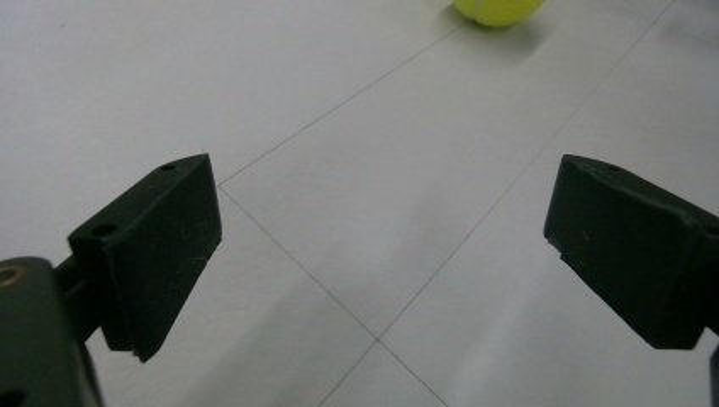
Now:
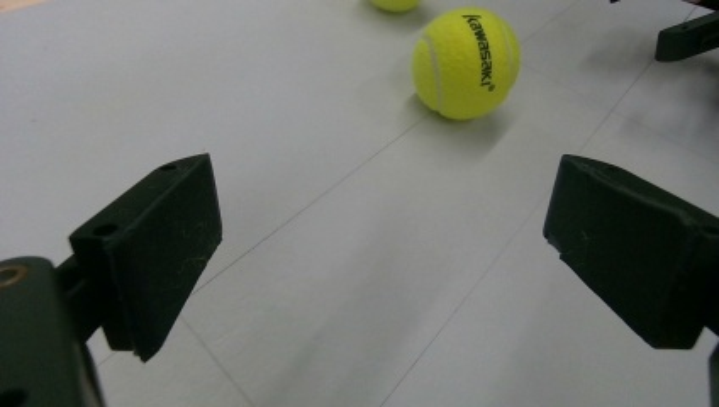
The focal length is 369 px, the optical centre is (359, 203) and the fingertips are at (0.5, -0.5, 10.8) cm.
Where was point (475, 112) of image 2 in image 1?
[514, 18]
